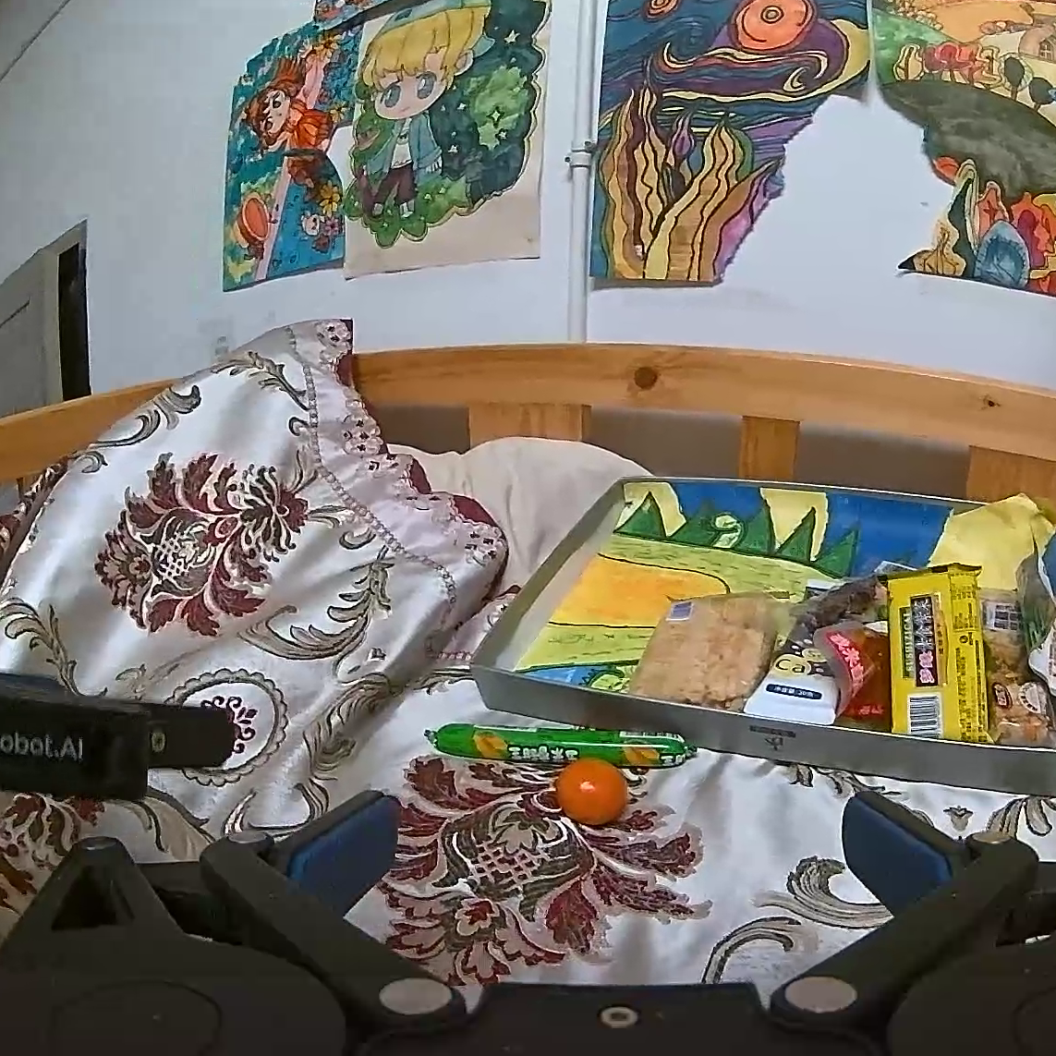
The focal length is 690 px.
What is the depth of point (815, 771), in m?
0.336
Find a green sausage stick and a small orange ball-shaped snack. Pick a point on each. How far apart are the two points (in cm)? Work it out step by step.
Green sausage stick: at (561, 745), depth ≈ 35.8 cm
Small orange ball-shaped snack: at (591, 790), depth ≈ 31.4 cm
Difference in the image plane ≈ 2.2 cm
Depth difference = 35.8 − 31.4 = 4.4 cm
Total distance = √(difference in the image plane² + depth difference²) = √(2.2² + 4.4²) = 4.9 cm
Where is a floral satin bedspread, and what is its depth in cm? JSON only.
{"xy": [224, 567], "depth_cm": 44.3}
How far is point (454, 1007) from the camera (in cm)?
5.4
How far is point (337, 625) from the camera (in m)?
0.412
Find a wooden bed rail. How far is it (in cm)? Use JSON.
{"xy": [704, 372], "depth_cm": 53.5}
